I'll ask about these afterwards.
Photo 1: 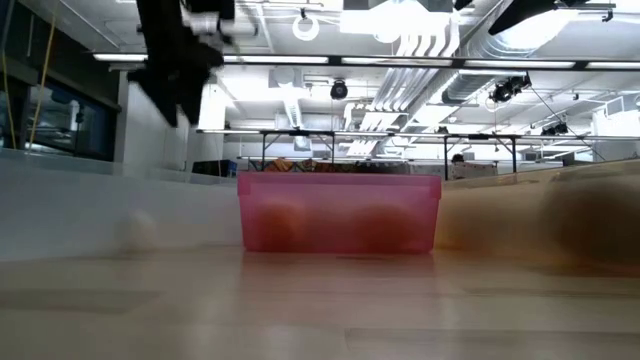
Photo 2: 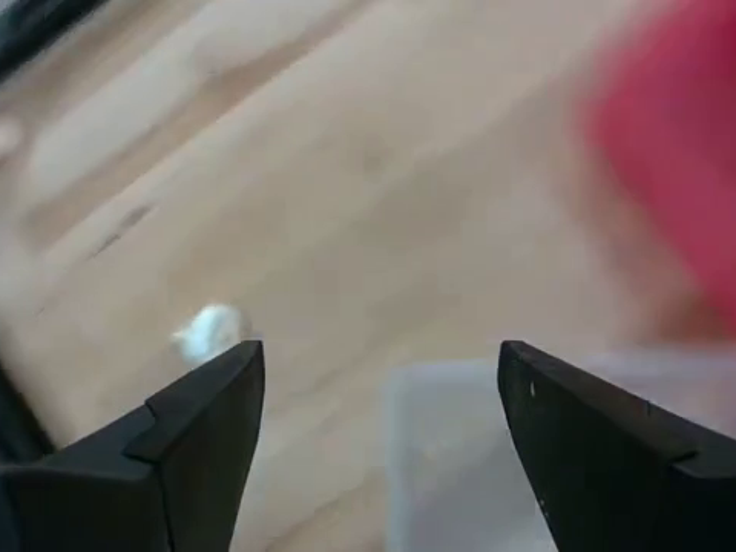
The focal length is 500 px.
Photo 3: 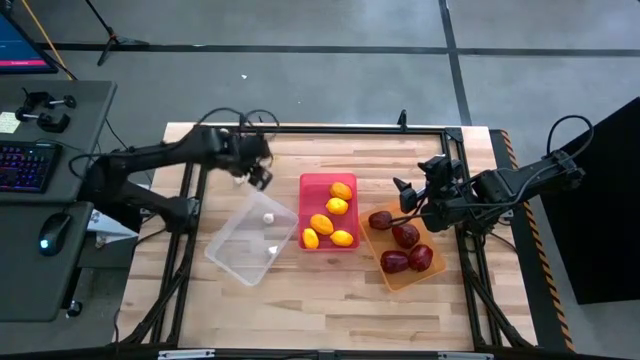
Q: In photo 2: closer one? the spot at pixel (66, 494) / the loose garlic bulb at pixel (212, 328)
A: The spot at pixel (66, 494)
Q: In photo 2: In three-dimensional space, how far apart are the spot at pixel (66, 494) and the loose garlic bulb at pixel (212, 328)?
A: Approximately 241 millimetres
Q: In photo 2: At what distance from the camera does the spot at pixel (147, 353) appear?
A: Approximately 280 millimetres
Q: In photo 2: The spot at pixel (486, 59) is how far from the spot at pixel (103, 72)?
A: Approximately 220 millimetres
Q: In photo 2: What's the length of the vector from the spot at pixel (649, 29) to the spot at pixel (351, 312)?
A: Approximately 217 millimetres
